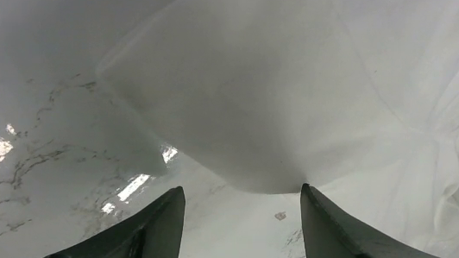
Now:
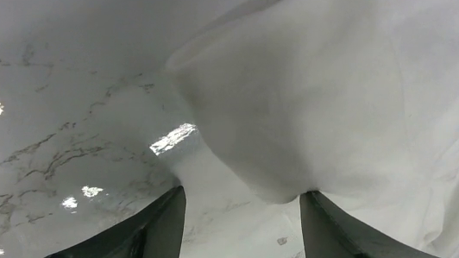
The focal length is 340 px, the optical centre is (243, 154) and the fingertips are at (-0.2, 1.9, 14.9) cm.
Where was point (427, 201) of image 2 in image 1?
[434, 155]
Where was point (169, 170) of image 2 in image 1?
[137, 163]
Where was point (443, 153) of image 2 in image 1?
[435, 101]
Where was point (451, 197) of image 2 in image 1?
out of view
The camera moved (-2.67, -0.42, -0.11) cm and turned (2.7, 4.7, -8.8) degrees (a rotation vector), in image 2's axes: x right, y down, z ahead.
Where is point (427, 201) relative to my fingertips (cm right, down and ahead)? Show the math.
Same point in image 1: (434, 155)
Lens distortion: small
Without the rotation = (434, 155) rotated by (-2.7, -4.7, 8.8) degrees = (396, 197)
Disparity in x = 396 - 427 = -31 px
Pixels from centre = 396 - 243 = 153 px
Depth = (focal length * move right - pixels from centre * move ahead) / disparity = (340 * (-2.67) - 153 * (-0.11)) / (-31) = (-907.8 - (-16.83)) / (-31) = -890.97 / (-31) = 28.7 cm
Right of the camera: about 15.7 cm
Down from the camera: about 4.0 cm
From the fingertips = (right, down, depth) - fingertips = (15.7, 4.0, 28.7) - (-0.2, 1.9, 14.9) = (15.9, 2.1, 13.8) cm
Is that point where the fingertips would close? no
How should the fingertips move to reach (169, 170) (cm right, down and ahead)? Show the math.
Same point in image 1: (137, 163)
Lens distortion: small
Without the rotation = (137, 163) rotated by (-2.7, -4.7, 8.8) degrees = (104, 160)
Disparity in x = 104 - 169 = -65 px
Pixels from centre = 104 - 243 = -139 px
Depth = (focal length * move right - pixels from centre * move ahead) / disparity = (340 * (-2.67) - (-139) * (-0.11)) / (-65) = (-907.8 - 15.29) / (-65) = -923.09 / (-65) = 14.2 cm
Right of the camera = (x - centre x) * depth / focal length = (169 - 243) * 14.2 / 340 = -3.1 cm
Down from the camera = (y - centre y) * depth / focal length = (170 - 154) * 14.2 / 340 = 0.7 cm
From the fingertips = (right, down, depth) - fingertips = (-3.1, 0.7, 14.2) - (-0.2, 1.9, 14.9) = (-2.9, -1.2, -0.7) cm
Is that point where the fingertips would close? maybe
